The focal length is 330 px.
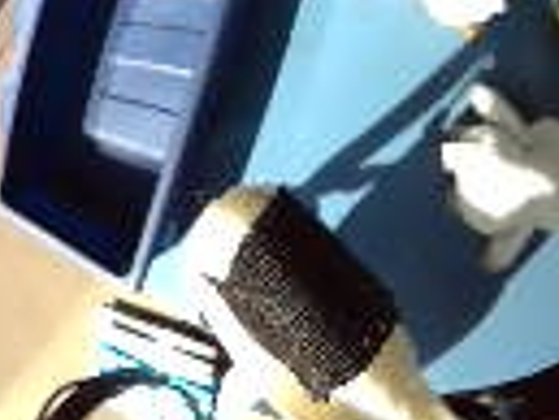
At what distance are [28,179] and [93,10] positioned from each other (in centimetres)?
23.9

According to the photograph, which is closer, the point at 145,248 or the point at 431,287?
the point at 145,248

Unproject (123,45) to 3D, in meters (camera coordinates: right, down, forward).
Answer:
(-0.178, -0.211, 0.354)

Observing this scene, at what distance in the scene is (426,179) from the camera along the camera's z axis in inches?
12.71

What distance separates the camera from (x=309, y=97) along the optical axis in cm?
33.4

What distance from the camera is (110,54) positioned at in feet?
1.175

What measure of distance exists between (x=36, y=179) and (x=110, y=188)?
10.6cm

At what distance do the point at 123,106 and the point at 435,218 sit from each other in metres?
0.362

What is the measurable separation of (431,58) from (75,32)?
395mm

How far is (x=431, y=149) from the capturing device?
32.0cm

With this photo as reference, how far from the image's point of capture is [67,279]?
1.277 meters

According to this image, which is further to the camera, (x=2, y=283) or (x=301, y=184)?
(x=2, y=283)

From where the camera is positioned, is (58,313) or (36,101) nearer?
(36,101)

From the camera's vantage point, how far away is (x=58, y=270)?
128.1cm

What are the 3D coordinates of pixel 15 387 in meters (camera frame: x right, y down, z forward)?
(-1.529, 1.130, 1.396)

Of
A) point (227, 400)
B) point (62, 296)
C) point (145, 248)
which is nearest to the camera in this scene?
point (145, 248)

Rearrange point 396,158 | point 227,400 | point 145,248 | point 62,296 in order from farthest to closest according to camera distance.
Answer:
point 62,296 > point 227,400 > point 396,158 > point 145,248

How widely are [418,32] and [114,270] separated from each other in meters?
0.377

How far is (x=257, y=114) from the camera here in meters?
0.344

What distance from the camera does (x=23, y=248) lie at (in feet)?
4.307

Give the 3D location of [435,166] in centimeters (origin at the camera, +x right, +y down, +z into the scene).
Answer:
(15.1, -4.1, 32.1)

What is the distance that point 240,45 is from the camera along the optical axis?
13.15 inches

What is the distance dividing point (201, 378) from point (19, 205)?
339mm
